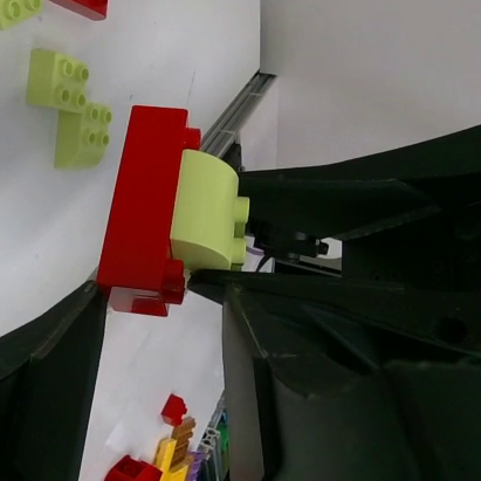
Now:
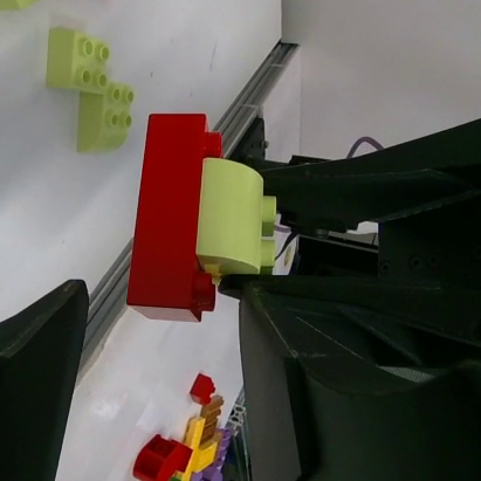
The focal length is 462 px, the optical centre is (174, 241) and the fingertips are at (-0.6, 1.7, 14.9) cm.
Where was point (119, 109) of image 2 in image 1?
[97, 128]
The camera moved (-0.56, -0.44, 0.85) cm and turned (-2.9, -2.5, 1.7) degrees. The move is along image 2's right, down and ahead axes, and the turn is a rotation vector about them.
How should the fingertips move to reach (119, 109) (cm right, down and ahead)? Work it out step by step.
In image 1: (97, 128)
Lens distortion: small
Without the rotation = (97, 128) rotated by (2.9, 2.5, -1.7) degrees = (113, 106)
Parallax in x = 113 - 119 = -6 px, too small to triangulate
Depth by eye: about 30.9 cm
Right of the camera = (x - centre x) * depth / focal length = (119 - 174) * 30.9 / 462 = -3.7 cm
Down from the camera = (y - centre y) * depth / focal length = (109 - 241) * 30.9 / 462 = -8.8 cm
Offset = (right, down, depth) - fingertips = (-3.7, -8.8, 30.9) - (-0.6, 1.7, 14.9) = (-3.1, -10.5, 16.0) cm
Between the fingers? no
